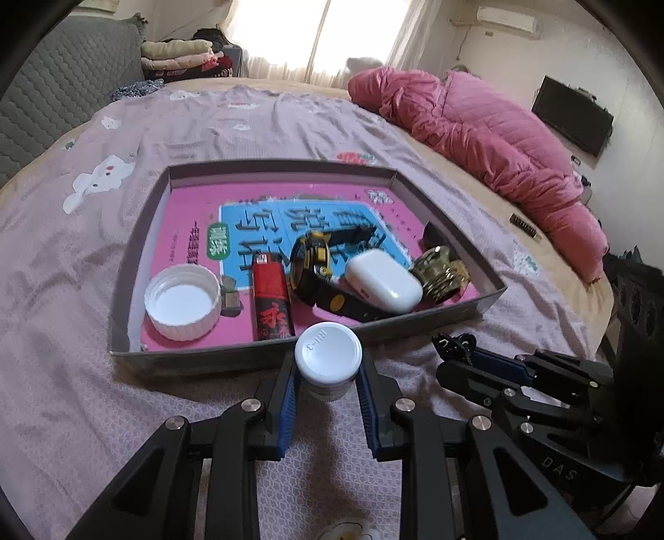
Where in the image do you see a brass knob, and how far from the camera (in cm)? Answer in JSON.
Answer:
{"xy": [442, 274], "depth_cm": 18.0}

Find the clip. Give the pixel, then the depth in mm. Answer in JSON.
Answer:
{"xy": [452, 343], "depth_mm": 139}

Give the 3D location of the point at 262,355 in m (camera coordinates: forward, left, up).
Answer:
(0.124, 0.034, -0.033)

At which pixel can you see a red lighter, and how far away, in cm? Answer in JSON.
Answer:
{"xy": [272, 299], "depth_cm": 15.6}

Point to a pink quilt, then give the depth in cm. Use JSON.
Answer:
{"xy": [477, 137], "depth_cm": 58.3}

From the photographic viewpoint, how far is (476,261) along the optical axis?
9.04 inches

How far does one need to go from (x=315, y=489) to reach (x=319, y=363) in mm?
75

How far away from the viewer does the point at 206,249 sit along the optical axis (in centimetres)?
18.6

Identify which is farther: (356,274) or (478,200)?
(478,200)

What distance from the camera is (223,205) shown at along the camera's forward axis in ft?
0.75

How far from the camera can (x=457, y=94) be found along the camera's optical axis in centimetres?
67.1

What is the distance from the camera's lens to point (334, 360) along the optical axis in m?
0.10

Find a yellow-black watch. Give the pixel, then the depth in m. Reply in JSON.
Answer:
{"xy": [316, 266], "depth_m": 0.148}

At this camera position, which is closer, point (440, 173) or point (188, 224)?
point (188, 224)

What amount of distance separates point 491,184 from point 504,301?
22.74 inches

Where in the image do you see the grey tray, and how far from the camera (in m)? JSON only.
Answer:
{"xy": [266, 362], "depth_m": 0.132}

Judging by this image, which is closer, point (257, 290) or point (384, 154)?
point (257, 290)

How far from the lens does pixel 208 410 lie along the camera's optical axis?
11.4 cm

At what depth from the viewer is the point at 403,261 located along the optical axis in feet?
0.76

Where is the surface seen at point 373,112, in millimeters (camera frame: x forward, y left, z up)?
(860, -184, 738)

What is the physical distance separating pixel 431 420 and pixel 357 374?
0.04 metres

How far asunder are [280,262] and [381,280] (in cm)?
7.3

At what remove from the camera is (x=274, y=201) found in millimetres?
251
